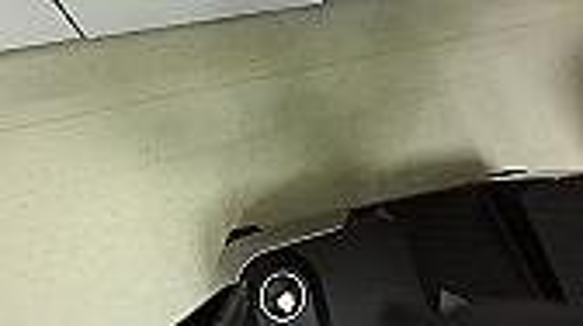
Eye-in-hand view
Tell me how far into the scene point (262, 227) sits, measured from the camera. Its depth is about 0.675 m.
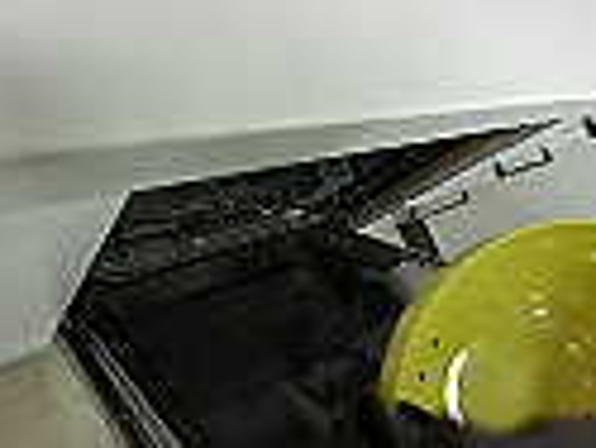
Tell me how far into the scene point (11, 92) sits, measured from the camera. Its depth is about 0.110 m.
